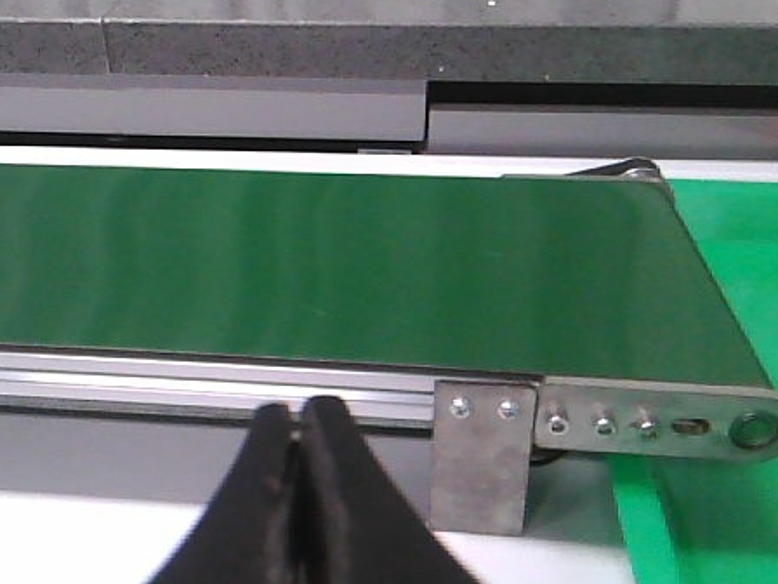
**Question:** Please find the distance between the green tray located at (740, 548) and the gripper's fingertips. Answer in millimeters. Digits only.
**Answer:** 254

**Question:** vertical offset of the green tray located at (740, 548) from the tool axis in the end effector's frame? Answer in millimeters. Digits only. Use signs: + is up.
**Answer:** -139

